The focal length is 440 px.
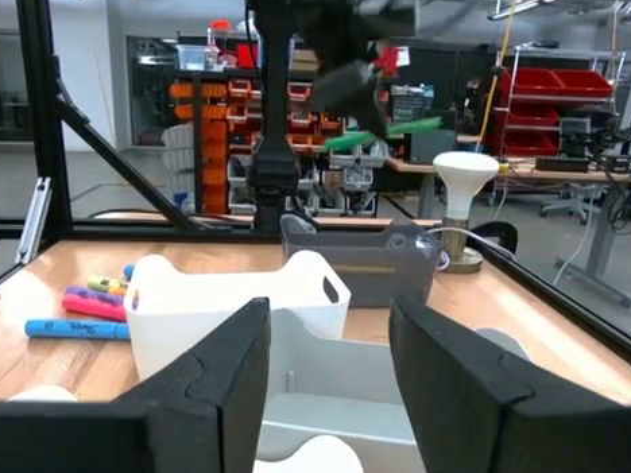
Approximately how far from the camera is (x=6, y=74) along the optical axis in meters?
4.526

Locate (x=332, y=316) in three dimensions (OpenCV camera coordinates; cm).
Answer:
(1.4, 7.0, 38.9)

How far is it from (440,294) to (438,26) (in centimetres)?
482.0

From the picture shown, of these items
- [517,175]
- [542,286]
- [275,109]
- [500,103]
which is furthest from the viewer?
[500,103]

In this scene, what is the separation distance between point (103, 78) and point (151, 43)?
0.676m

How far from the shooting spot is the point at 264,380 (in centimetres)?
9.3

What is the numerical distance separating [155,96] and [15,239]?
4516mm

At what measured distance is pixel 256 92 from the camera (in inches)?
89.15

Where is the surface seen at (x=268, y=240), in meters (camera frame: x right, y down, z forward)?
(-0.082, 0.007, 0.761)

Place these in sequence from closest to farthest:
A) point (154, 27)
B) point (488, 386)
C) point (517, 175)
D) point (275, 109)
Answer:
1. point (488, 386)
2. point (275, 109)
3. point (517, 175)
4. point (154, 27)

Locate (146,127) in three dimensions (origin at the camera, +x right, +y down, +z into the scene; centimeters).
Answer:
(-193.1, -124.3, 484.6)

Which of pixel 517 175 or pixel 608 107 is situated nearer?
pixel 517 175

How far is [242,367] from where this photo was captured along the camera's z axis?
0.069m

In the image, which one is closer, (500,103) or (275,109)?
(275,109)

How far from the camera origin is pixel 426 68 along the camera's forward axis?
405.1 centimetres

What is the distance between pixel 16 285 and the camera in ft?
1.783

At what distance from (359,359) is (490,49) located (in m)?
4.561

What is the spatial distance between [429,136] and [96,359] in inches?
83.55

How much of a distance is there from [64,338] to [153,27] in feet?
16.285

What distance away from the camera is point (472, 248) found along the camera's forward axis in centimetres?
74.6

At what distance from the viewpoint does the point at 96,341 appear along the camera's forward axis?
0.430 metres

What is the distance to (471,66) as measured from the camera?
161.58 inches

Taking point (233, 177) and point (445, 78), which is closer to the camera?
point (233, 177)
